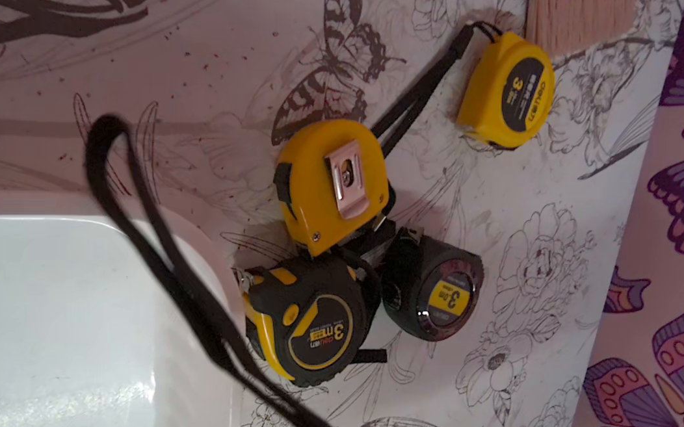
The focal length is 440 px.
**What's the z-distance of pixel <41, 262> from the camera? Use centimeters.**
16.3 centimeters.

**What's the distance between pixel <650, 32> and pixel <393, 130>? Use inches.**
10.4 inches.

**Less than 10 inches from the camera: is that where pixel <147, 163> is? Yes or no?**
Yes.

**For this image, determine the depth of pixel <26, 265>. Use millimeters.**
159 millimeters.

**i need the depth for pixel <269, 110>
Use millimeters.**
214 millimeters.

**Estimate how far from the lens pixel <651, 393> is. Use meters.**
0.508 meters.

